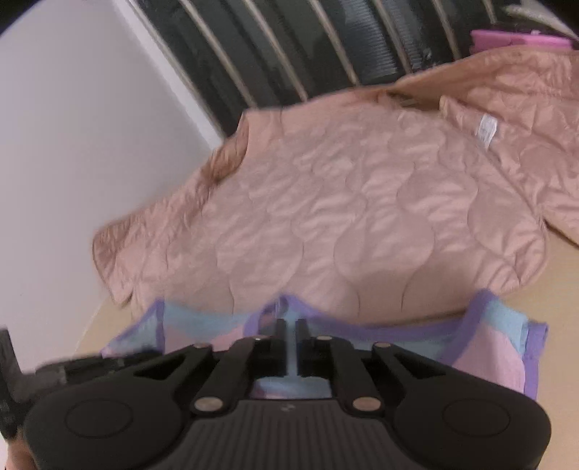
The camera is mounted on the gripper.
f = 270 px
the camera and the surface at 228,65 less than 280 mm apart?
No.
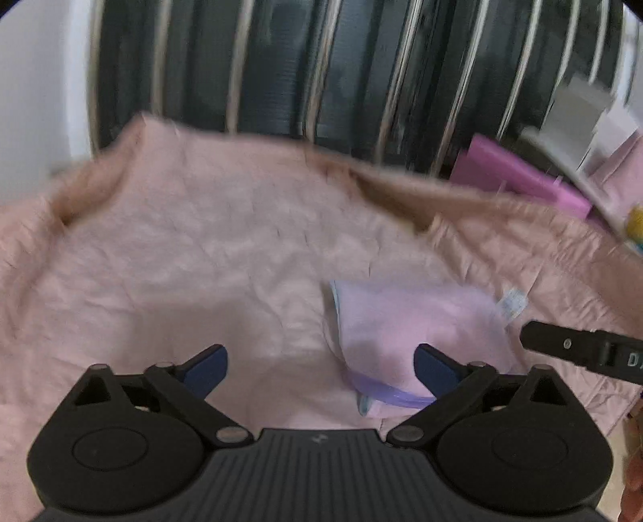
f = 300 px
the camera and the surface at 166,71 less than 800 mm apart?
Yes.
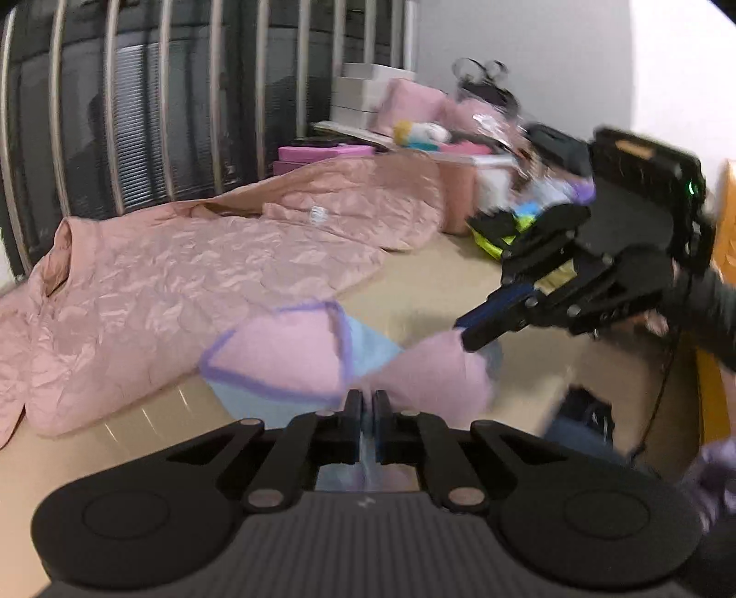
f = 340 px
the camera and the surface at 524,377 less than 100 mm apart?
No.
